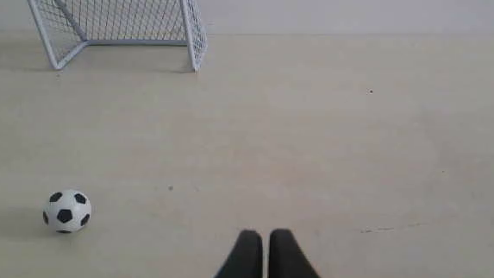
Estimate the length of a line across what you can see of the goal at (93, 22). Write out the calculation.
Actual size ≈ 21.5 cm
Edge pixels: (34, 22), (201, 22)
Size in the image = 201 − 34 = 167 px
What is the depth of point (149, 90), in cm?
54.3
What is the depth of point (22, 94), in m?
0.55
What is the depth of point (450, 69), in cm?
55.9
